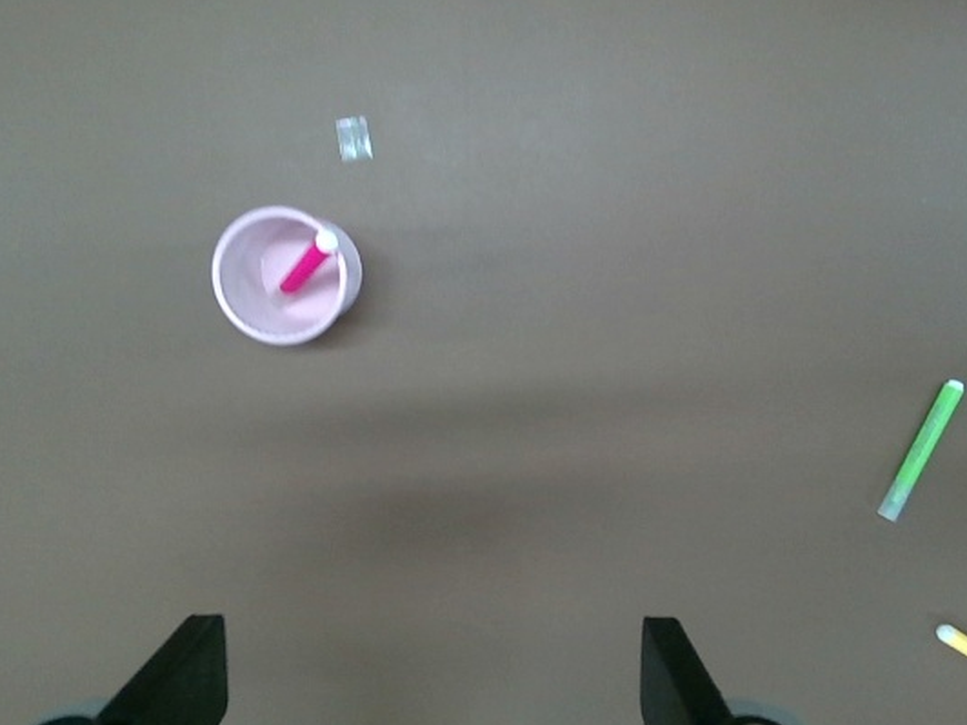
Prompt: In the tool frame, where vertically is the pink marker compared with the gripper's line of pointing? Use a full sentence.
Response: Relative to where the jaws point in the wrist view, the pink marker is 11.5 centimetres up.

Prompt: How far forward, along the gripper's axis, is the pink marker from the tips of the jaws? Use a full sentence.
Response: Projected onto the approach axis, the distance from the fingertips to the pink marker comes to 33.1 centimetres.

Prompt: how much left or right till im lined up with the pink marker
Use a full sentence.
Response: In the left-right direction, the pink marker is displaced from the claw by 9.8 centimetres left.

